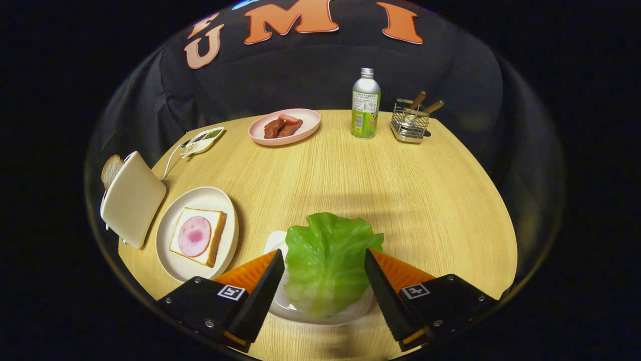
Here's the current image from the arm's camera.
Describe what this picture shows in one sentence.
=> A fisheye view shows a gripper with orange and black fingers at a green lettuce leaf over a light wooden table that holds plates of food, a bottle, a white appliance and a small wire basket, with large orange letters on a dark backdrop behind.
How far from the camera would you say the small white tray at (281,240) is? (Unit: mm)
=> 206 mm.
If I'm looking through this camera, how far away is the upright metal bottle at (366,103)? (Unit: mm)
=> 291 mm.
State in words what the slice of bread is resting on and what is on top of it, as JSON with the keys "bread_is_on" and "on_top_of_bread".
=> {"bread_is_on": "a round white plate", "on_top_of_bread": "a round pink slice that looks like ham"}
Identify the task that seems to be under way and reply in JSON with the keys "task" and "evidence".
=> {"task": "assembling a sandwich", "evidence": "a green lettuce leaf is between the gripper's fingers, and a slice of bread with a round pink slice on it sits on a plate nearby"}
